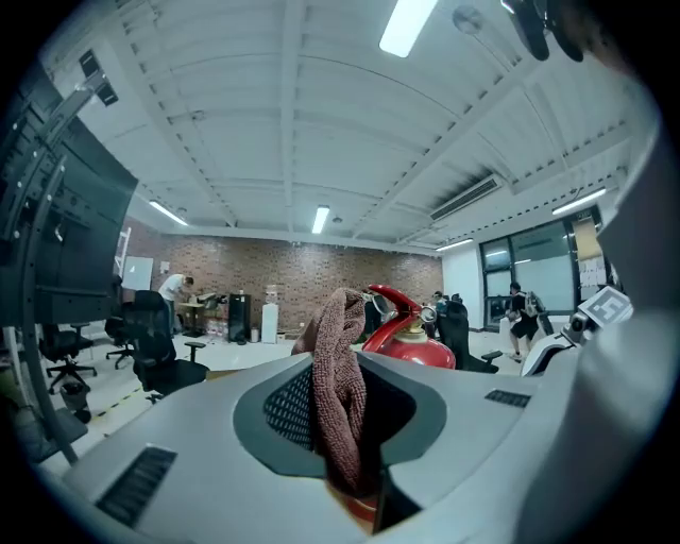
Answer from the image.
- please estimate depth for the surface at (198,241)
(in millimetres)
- 3403 millimetres.
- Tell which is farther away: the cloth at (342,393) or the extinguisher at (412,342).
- The extinguisher is deeper.
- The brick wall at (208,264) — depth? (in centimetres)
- Looks like 338.2 centimetres.
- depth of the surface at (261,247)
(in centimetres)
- Approximately 380.5 centimetres.
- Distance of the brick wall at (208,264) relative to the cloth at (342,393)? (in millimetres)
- About 4547 millimetres apart.
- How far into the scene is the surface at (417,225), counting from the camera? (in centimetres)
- That's 372.9 centimetres.
